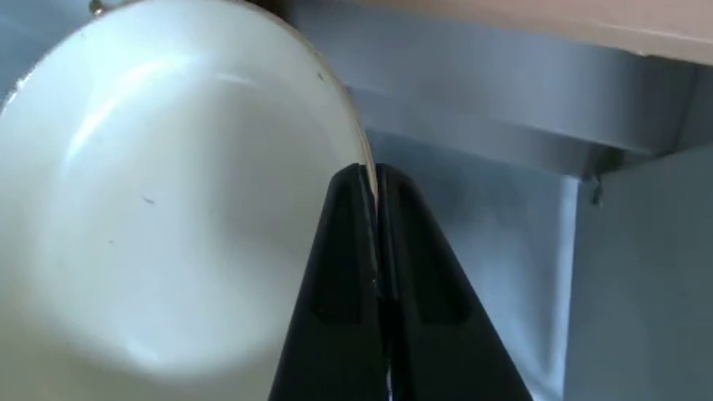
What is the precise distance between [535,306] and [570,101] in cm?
51.7

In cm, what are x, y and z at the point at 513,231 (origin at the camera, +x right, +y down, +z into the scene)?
(29.0, 5.6, 89.1)

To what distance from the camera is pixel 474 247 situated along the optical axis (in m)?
0.914

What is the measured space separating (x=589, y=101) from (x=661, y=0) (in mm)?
354

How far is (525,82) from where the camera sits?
1.642 ft

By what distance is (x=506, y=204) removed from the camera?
0.885m

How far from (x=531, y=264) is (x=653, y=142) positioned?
1.437ft

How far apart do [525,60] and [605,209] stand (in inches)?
11.04

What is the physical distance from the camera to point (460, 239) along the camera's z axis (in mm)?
920

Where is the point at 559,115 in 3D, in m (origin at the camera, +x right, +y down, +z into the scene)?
(0.213, -0.089, 0.507)

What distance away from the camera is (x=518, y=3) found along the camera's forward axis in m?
0.175

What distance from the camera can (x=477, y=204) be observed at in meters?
0.898

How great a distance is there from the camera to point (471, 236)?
2.981 ft

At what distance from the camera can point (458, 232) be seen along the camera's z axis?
920 millimetres

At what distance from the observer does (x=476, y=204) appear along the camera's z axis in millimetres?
898

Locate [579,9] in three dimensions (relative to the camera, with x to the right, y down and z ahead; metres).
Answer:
(0.079, -0.068, 0.170)
